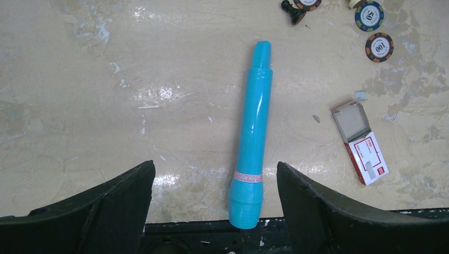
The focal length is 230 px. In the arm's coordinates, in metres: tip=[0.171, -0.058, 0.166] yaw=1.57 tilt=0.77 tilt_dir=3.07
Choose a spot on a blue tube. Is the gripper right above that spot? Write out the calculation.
Blue tube: pixel (247, 185)
Where the gripper would land: (213, 138)
Offset right in the picture: about 0.040 m
Offset up in the picture: about -0.054 m
Picture right, in the arm's axes = (cos(yaw), sin(yaw)) = (cos(1.57), sin(1.57)) = (0.001, 1.000)
Picture up, in the arm's axes = (-sin(yaw), cos(yaw)) = (-1.000, 0.001)
Move = offset right * picture right + offset up * picture up = 0.040 * (0.001, 1.000) + (-0.054) * (-1.000, 0.001) = (0.054, 0.040) m
Goal = tip + move = (0.171, -0.058) + (0.054, 0.040) = (0.225, -0.018) m
Distance to move = sqrt(0.054^2 + 0.040^2) = 0.067 m
Lined up (within 0.02 m)? 0.067 >= 0.02, so no
